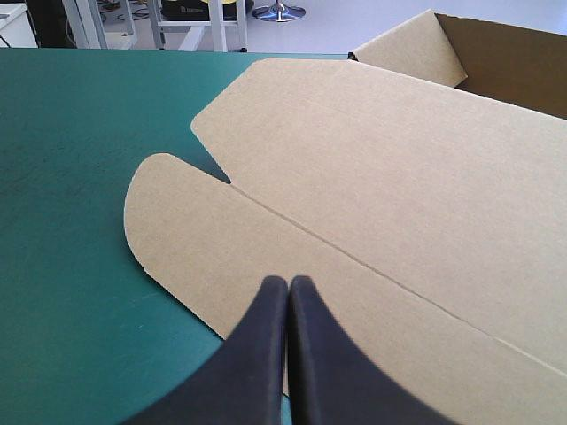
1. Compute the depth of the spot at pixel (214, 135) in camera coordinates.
433 millimetres
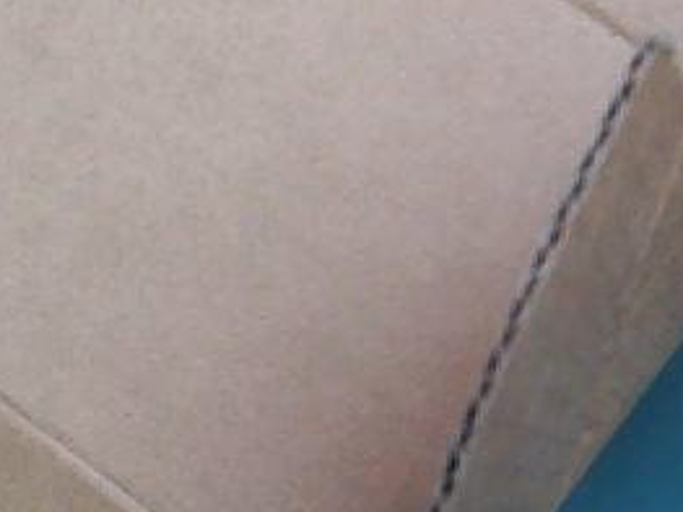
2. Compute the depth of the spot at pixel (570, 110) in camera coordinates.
218 millimetres
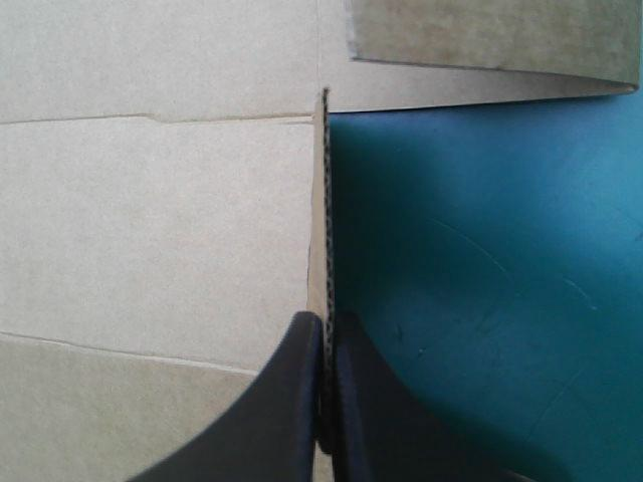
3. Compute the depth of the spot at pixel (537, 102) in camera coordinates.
164 millimetres
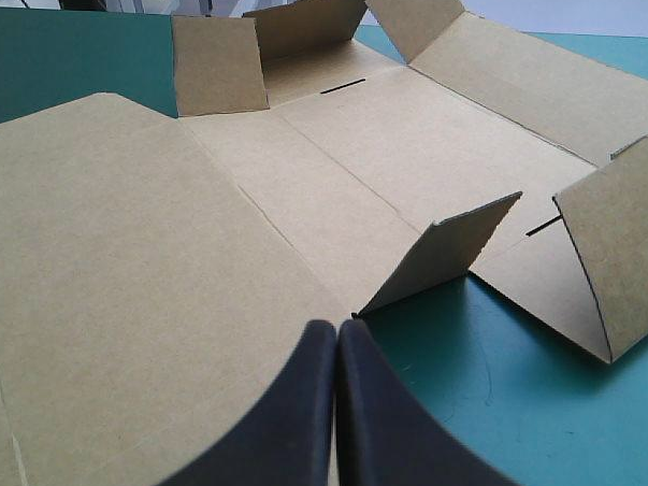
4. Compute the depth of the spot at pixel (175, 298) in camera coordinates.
348 millimetres
